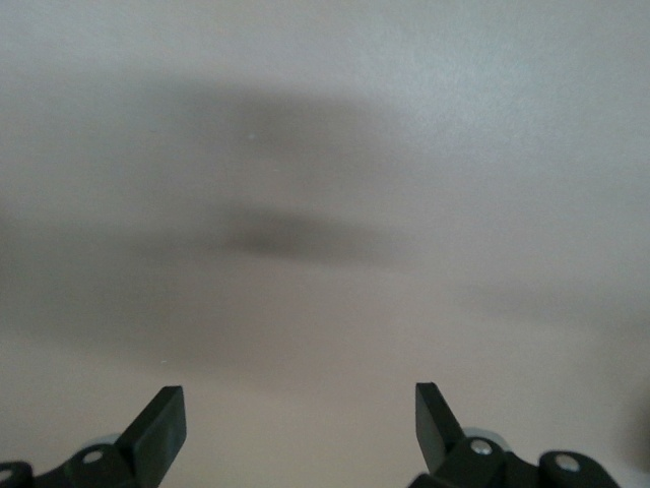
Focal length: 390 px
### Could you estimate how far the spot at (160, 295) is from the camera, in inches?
About 14.1 in from the camera.

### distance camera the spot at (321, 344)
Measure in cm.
35.8 cm.

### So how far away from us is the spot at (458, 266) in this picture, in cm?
32.0 cm from the camera.

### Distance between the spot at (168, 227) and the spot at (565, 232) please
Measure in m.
About 0.322 m apart.

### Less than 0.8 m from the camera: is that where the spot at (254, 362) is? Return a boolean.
True

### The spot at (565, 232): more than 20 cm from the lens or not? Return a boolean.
True

